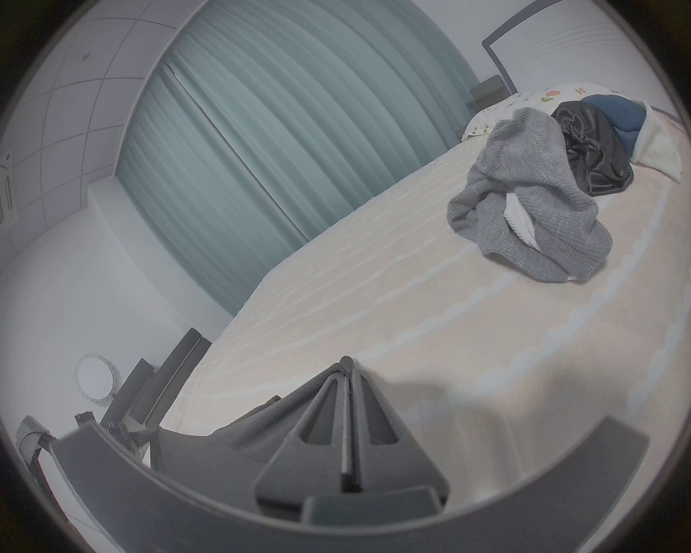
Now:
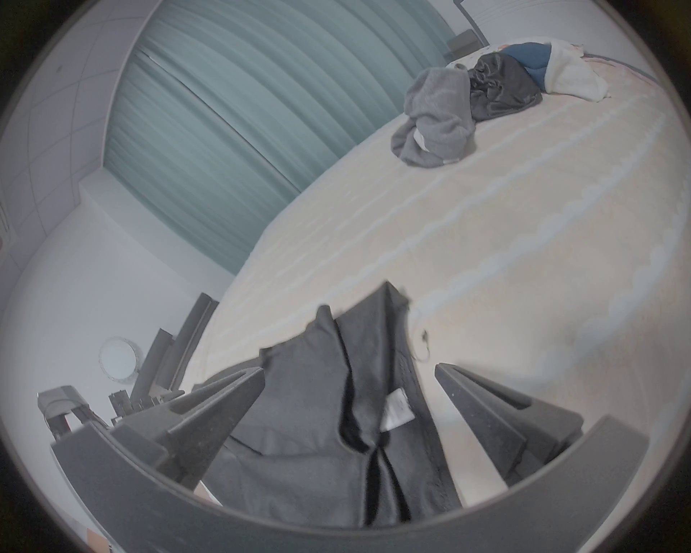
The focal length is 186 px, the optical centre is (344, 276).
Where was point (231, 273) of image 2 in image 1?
[229, 313]
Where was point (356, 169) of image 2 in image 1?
[382, 233]
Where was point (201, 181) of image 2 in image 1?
[207, 214]
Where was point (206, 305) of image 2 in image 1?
[194, 341]
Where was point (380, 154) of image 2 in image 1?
[417, 219]
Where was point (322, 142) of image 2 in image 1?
[337, 190]
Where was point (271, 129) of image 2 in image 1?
[286, 170]
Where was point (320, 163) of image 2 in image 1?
[333, 213]
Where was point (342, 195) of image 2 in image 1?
[366, 276]
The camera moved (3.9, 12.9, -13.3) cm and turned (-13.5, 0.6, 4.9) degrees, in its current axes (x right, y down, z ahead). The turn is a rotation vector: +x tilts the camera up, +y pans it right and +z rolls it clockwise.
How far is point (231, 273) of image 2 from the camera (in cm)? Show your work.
Same point in image 1: (229, 313)
Lens distortion: too large to triangulate
Estimated depth ≈ 232.8 cm
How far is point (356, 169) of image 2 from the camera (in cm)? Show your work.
Same point in image 1: (382, 233)
Lens distortion: too large to triangulate
Estimated depth ≈ 56.0 cm
